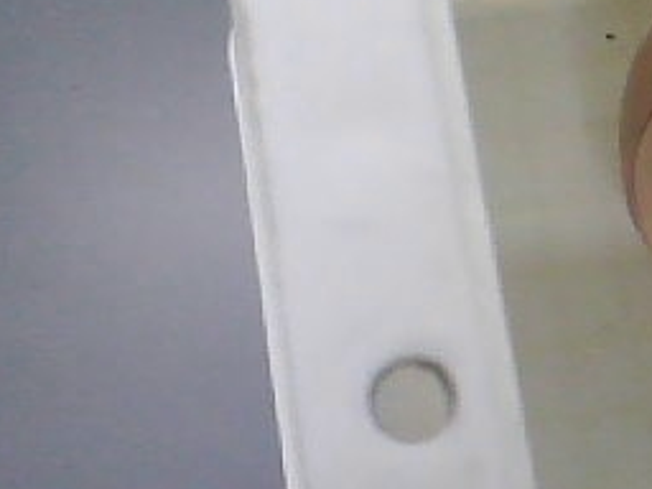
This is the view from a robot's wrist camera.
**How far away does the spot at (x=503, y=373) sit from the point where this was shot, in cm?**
9.0

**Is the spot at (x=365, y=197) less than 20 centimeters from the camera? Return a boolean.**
true

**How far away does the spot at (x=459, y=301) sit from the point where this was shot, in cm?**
9.0

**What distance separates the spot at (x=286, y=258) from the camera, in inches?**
3.6

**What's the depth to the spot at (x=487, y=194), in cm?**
31.9

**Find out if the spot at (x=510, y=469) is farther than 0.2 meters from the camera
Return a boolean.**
false

